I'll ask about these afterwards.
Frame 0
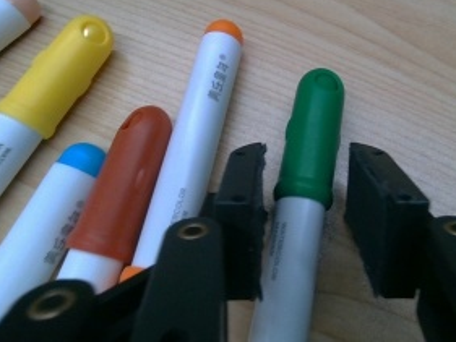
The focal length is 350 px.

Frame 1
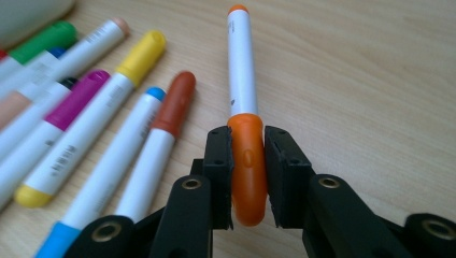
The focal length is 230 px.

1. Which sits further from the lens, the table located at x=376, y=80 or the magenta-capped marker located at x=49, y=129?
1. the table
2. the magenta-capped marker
1
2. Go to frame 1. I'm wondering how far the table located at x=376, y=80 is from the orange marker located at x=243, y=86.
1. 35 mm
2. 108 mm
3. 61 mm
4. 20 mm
2
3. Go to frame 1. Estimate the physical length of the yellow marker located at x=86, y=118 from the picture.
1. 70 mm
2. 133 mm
2
